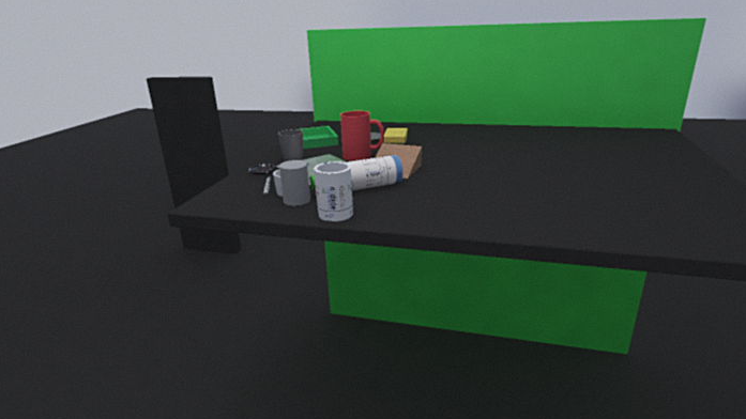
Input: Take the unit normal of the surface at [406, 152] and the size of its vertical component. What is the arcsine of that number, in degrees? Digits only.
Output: 64
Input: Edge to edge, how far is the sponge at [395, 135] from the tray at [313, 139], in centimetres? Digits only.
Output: 13
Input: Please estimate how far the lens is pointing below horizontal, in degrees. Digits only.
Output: 23
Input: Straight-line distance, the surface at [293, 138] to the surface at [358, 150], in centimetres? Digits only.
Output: 16
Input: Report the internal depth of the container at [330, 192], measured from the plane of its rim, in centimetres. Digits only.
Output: 9
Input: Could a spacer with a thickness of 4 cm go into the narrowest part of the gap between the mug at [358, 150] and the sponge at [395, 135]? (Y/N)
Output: Y
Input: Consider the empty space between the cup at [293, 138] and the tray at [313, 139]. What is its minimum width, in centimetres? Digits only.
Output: 9
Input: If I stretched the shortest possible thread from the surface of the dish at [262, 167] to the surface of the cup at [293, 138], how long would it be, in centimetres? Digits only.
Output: 5
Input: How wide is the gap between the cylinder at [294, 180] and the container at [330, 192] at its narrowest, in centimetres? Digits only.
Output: 5
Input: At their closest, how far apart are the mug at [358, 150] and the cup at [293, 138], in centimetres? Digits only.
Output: 10
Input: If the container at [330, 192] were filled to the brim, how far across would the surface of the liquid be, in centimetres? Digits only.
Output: 6
